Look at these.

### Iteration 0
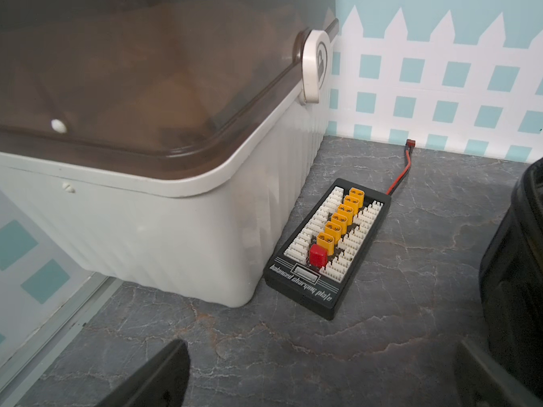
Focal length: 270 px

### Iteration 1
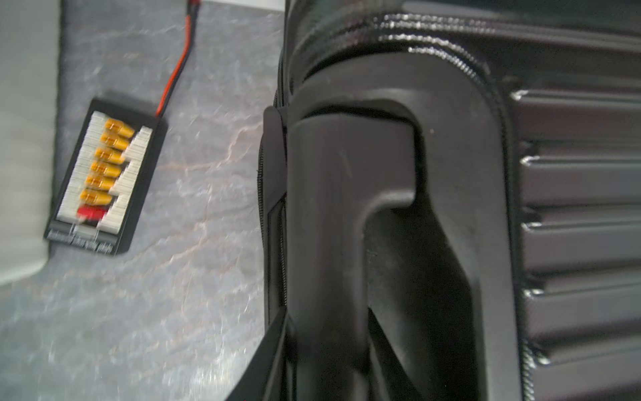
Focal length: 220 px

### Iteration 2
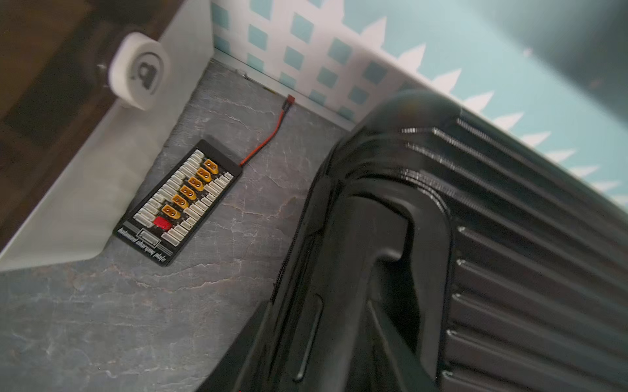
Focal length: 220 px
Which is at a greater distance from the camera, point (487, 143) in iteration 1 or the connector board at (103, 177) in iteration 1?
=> The connector board at (103, 177) in iteration 1
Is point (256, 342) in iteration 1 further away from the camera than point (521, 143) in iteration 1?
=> Yes
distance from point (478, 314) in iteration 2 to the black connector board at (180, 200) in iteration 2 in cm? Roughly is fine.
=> ~30 cm
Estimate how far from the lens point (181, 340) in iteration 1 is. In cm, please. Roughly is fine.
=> ~25 cm
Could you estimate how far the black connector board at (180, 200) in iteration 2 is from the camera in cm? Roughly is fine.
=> ~26 cm
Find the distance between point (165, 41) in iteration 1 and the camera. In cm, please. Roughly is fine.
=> ~25 cm
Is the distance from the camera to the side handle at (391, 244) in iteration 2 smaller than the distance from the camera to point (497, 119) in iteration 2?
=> Yes
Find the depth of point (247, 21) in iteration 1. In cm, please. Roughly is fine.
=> ~27 cm
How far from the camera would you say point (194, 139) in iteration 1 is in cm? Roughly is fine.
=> ~26 cm
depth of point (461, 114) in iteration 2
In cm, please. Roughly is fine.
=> ~18 cm
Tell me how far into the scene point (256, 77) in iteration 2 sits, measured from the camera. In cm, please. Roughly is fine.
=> ~36 cm
